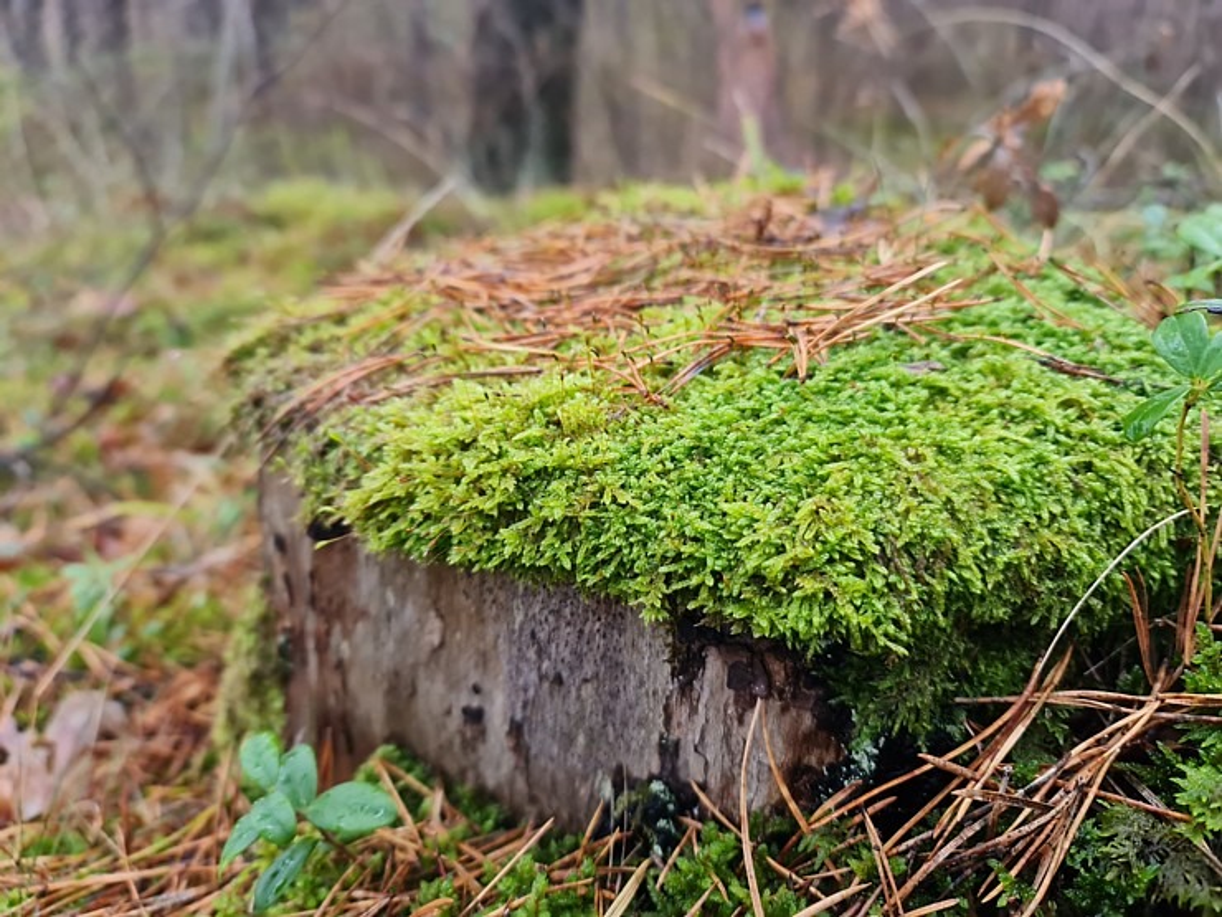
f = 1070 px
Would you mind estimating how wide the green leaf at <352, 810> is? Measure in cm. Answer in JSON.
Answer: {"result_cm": 1.7}
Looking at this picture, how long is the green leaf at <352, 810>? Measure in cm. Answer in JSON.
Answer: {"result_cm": 2.7}
